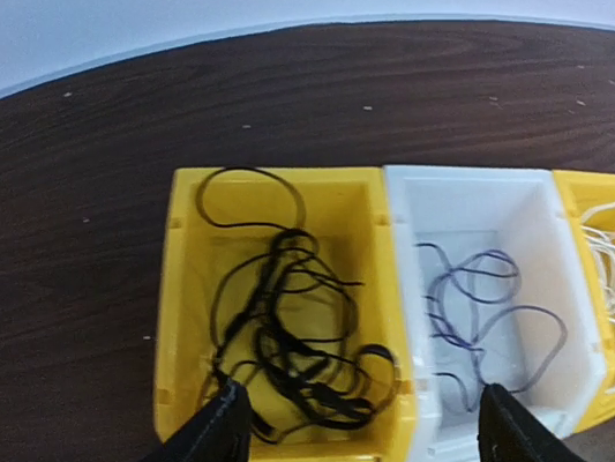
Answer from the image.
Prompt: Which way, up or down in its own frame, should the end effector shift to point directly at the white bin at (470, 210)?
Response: Down

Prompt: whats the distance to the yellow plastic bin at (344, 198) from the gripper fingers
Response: 15.1cm

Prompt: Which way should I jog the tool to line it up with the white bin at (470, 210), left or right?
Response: Right

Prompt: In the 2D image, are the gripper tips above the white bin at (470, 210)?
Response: No

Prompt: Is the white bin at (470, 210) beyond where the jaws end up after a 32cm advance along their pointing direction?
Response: No

